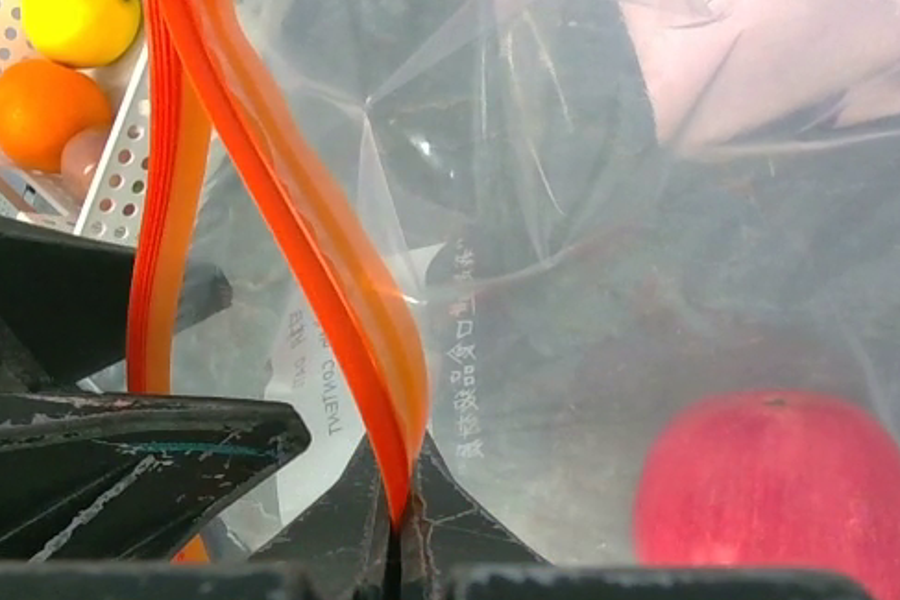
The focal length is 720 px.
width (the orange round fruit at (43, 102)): 2.9 in.
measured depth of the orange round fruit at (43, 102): 18.2 in.
